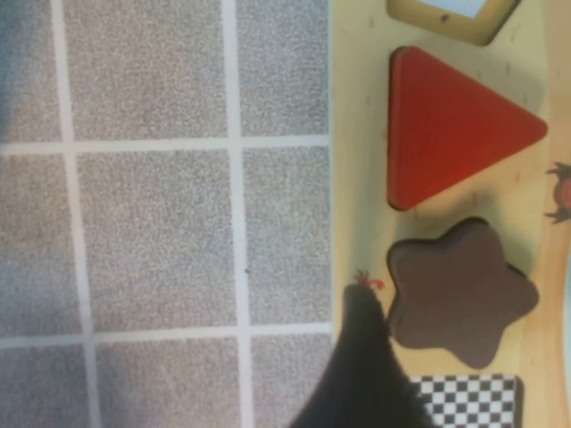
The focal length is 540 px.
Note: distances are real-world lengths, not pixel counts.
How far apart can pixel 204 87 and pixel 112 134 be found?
24mm

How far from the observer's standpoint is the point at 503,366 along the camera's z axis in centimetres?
13.9

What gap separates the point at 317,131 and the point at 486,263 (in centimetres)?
5.0

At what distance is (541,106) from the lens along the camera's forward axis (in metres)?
0.126

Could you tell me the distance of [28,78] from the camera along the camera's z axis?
12.6 cm

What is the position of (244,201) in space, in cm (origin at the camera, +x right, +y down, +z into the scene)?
(-0.8, -0.5, 13.2)

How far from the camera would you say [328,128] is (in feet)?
0.423

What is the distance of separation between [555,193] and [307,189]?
6.0 centimetres

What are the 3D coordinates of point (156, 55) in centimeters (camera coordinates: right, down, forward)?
(-2.8, -3.8, 12.5)

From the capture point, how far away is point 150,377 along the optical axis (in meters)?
0.138

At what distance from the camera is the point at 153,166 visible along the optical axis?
13.0 cm

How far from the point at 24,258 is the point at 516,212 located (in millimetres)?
119

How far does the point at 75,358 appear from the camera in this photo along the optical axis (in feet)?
0.449

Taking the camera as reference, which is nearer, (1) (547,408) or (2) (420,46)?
(2) (420,46)

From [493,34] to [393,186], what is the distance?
4.1 cm

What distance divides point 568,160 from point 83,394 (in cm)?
13.3

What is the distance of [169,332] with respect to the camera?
137mm

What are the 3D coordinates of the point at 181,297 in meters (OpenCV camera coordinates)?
(-0.024, 0.019, 0.135)

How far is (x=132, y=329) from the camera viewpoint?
136mm
